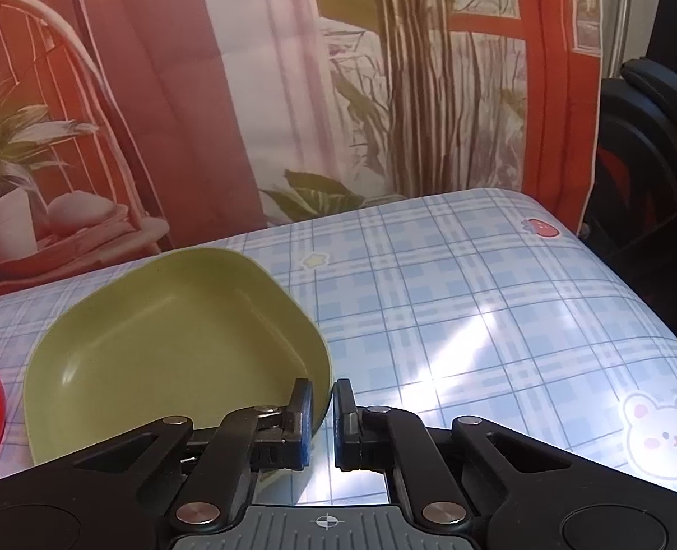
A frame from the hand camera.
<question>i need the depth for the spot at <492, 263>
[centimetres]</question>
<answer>24.6 centimetres.</answer>
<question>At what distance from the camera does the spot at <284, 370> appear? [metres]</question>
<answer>0.181 metres.</answer>
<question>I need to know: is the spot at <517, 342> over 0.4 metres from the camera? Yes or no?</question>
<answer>No.</answer>
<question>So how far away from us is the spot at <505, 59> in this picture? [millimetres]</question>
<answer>340 millimetres.</answer>
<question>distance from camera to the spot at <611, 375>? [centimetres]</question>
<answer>17.1 centimetres.</answer>
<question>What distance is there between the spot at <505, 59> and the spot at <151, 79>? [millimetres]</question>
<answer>332 millimetres.</answer>
